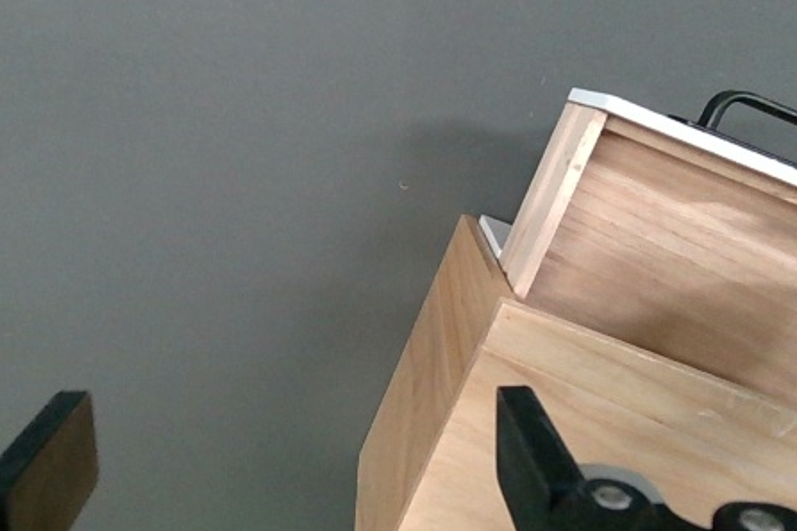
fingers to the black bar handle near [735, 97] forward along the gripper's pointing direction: 27.5 cm
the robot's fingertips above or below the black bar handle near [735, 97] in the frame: below
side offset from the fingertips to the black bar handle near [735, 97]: 25.6 cm right
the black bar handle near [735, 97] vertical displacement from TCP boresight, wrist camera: 8.5 cm up
